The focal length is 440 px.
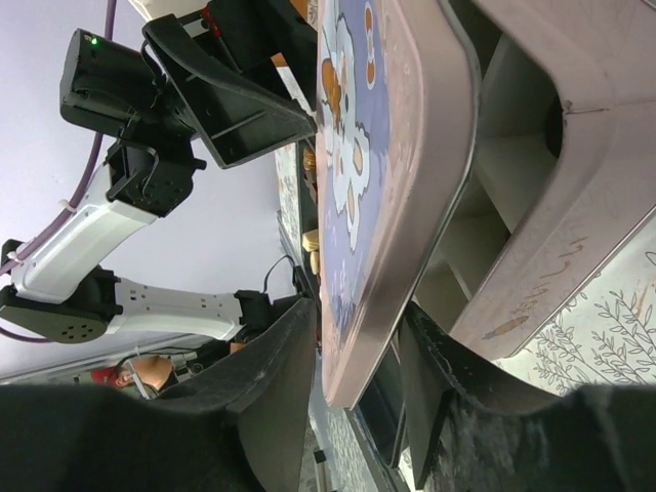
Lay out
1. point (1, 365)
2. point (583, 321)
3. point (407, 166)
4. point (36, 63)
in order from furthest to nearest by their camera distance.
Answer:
1. point (1, 365)
2. point (36, 63)
3. point (583, 321)
4. point (407, 166)

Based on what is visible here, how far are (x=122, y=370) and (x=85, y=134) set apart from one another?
0.519m

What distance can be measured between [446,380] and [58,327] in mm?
577

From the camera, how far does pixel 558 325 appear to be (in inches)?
7.76

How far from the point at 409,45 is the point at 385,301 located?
0.066 metres

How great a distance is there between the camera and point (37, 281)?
49.5 centimetres

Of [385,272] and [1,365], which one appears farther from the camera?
[1,365]

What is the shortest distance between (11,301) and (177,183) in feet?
0.775

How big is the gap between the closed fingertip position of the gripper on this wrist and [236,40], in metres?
0.256

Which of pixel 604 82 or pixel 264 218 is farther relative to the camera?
pixel 264 218

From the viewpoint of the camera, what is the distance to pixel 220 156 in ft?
1.016

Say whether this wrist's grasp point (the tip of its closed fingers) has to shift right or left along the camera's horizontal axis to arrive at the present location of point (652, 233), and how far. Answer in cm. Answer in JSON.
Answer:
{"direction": "right", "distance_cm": 10.1}

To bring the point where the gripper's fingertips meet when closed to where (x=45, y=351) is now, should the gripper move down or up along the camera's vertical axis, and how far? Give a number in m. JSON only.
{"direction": "down", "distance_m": 0.215}

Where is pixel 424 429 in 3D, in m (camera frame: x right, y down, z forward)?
(0.021, 0.039, 0.092)

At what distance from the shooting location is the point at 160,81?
371mm

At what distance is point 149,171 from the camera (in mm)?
418

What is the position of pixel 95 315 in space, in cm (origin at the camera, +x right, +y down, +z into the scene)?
(-28.2, 8.5, 55.9)

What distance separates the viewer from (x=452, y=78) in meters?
0.082

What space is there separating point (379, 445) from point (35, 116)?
0.794m

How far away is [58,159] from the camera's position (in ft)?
2.802

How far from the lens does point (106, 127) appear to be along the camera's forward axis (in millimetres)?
386

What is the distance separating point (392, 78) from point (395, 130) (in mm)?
13

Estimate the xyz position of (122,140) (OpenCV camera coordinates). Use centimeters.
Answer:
(-17.5, -9.0, 39.1)

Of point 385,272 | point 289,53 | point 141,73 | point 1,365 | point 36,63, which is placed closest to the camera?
point 385,272

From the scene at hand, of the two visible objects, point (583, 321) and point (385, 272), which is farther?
point (583, 321)

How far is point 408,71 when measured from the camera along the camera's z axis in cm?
9.0

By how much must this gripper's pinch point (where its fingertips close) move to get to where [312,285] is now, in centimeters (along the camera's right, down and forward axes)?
(-3.2, 3.8, 51.0)
